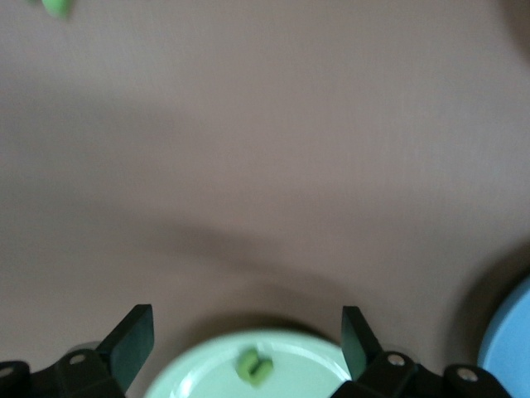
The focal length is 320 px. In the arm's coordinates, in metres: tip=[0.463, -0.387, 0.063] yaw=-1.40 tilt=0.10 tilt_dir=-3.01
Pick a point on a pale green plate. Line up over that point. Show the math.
Pale green plate: pixel (310, 365)
Where the gripper would land: (253, 269)
Offset right in the image ≈ 0.041 m
Offset up in the image ≈ -0.077 m
Image right, in the arm's axes = (cos(yaw), sin(yaw)) = (cos(-1.40), sin(-1.40)) = (0.170, -0.985)
Image up, in the arm's axes = (-sin(yaw), cos(yaw)) = (0.985, 0.170)
Move = offset right × image right + offset up × image up = 0.041 × (0.170, -0.985) + (-0.077) × (0.985, 0.170) = (-0.069, -0.053) m
New position = tip + move = (0.463, -0.387) + (-0.069, -0.053) = (0.394, -0.440) m
Distance to move = √((-0.069)² + (-0.053)²) = 0.087 m
Lined up to begin with (within 0.02 m)? 0.087 ≥ 0.02, so no
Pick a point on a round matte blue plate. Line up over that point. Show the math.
Round matte blue plate: pixel (505, 348)
Where the gripper would land: (253, 269)
Offset right in the image ≈ 0.179 m
Offset up in the image ≈ -0.057 m
Image right, in the arm's axes = (cos(yaw), sin(yaw)) = (cos(-1.40), sin(-1.40)) = (0.170, -0.985)
Image up, in the arm's axes = (-sin(yaw), cos(yaw)) = (0.985, 0.170)
Move = offset right × image right + offset up × image up = 0.179 × (0.170, -0.985) + (-0.057) × (0.985, 0.170) = (-0.026, -0.186) m
New position = tip + move = (0.463, -0.387) + (-0.026, -0.186) = (0.437, -0.573) m
Distance to move = √((-0.026)² + (-0.186)²) = 0.188 m
Lined up to begin with (within 0.02 m)? 0.188 ≥ 0.02, so no
